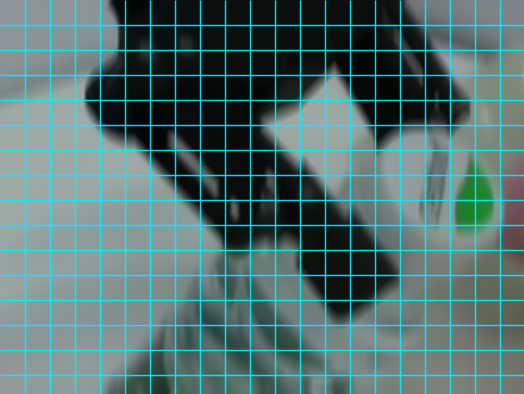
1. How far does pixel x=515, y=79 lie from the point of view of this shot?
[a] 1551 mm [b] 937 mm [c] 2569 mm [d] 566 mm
[d]
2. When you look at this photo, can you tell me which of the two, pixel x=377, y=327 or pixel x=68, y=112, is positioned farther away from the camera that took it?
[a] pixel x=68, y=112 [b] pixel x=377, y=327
[a]
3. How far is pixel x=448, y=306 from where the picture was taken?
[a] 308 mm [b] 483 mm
[b]
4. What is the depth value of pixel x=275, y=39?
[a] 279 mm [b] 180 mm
[a]
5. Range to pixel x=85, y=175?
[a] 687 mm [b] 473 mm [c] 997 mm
[a]
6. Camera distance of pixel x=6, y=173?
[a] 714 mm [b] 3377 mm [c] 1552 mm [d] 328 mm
[a]
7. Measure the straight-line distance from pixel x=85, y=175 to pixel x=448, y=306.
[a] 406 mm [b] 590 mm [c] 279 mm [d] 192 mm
[c]
